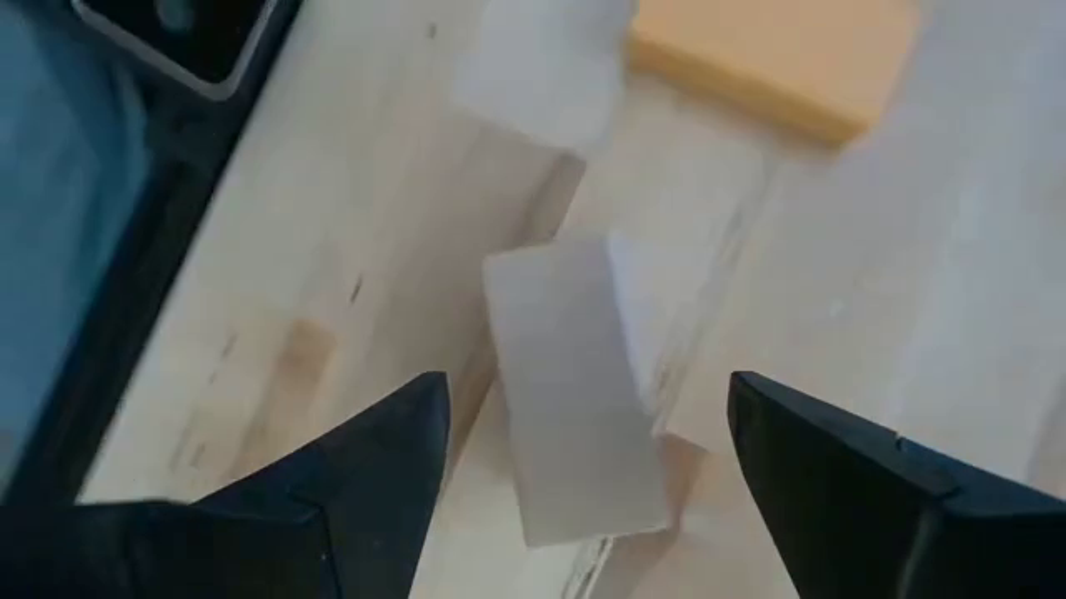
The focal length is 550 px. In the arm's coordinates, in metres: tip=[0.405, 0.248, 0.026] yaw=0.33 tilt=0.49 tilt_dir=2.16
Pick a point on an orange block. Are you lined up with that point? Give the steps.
Orange block: pixel (801, 59)
Where the gripper would land: (597, 392)
Gap right in the image ≈ 0.047 m
Gap up in the image ≈ 0.076 m
Image right, in the arm's axes = (cos(yaw), sin(yaw)) = (cos(0.33), sin(0.33)) = (0.946, 0.324)
Image up, in the arm's axes = (-sin(yaw), cos(yaw)) = (-0.324, 0.946)
Move = gap right · image right + gap up · image up = 0.047 · (0.946, 0.324) + 0.076 · (-0.324, 0.946) = (0.020, 0.087) m
New position = tip + move = (0.405, 0.248) + (0.020, 0.087) = (0.425, 0.335) m
Distance to move = √(0.020² + 0.087²) = 0.089 m
Lined up (within 0.02 m)? 0.089 ≥ 0.02, so no
